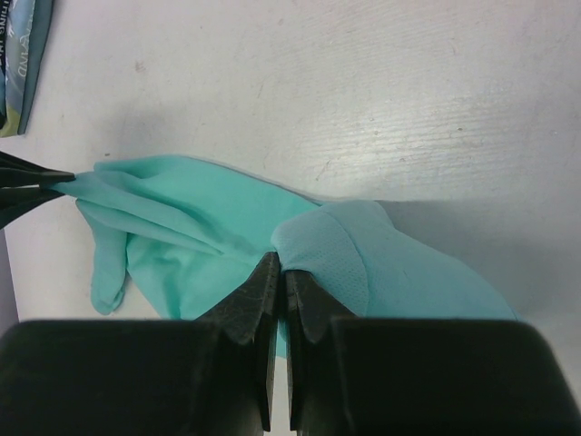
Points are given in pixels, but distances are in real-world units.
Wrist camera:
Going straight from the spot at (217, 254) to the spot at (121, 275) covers 17.9cm.
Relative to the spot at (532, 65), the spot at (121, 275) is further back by 25.0cm.
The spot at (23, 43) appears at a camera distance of 49.8cm.
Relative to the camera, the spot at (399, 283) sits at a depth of 14.9cm.
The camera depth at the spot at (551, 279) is 22.8cm.
